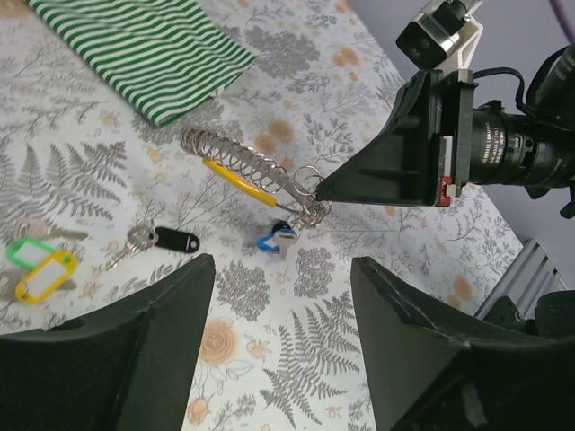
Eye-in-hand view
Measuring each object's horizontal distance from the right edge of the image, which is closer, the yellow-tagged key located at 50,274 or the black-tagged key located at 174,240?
The black-tagged key
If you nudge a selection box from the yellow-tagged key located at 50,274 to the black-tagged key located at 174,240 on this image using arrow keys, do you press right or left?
Right
